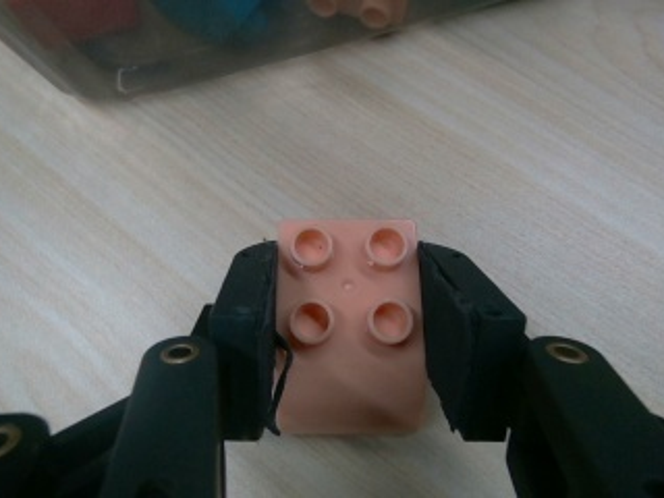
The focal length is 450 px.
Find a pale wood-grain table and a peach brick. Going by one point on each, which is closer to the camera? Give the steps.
Pale wood-grain table: at (25, 237), depth ≈ 13.2 cm
Peach brick: at (347, 320), depth ≈ 9.1 cm
Compare the depths: 9.1 < 13.2
Closer to the camera: peach brick
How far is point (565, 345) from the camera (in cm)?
6.9
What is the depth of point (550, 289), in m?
0.117
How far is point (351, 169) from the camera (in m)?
0.131
